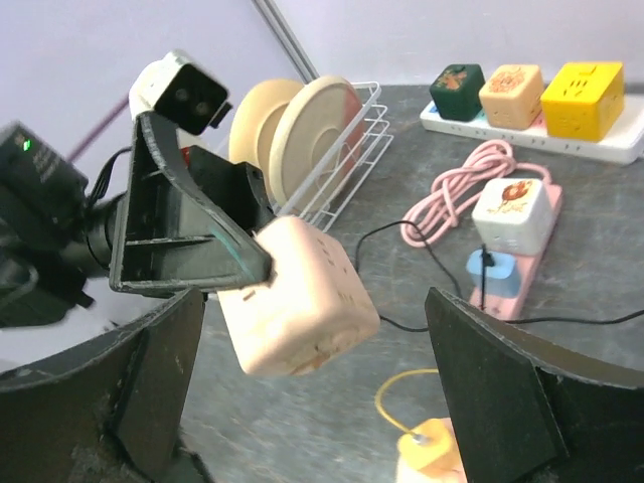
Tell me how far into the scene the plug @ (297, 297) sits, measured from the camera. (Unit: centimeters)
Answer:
about 16.7 cm
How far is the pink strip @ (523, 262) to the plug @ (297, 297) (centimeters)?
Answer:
about 32.3 cm
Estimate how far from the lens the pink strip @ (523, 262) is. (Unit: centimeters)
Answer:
about 40.3 cm
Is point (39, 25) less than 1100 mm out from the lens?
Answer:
yes
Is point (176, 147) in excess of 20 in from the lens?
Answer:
no
